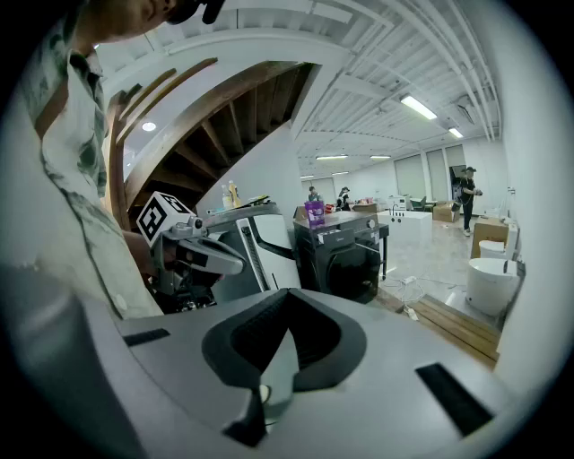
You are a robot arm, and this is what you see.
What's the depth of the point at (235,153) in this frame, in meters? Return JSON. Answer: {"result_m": 1.91}
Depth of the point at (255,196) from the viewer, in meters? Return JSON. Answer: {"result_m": 2.18}
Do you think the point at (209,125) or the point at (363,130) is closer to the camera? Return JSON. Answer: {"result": "point at (209,125)"}
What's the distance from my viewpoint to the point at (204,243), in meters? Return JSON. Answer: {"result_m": 0.20}
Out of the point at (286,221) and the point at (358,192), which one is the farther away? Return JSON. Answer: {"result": "point at (358,192)"}
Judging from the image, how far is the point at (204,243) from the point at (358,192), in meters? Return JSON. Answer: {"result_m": 6.32}
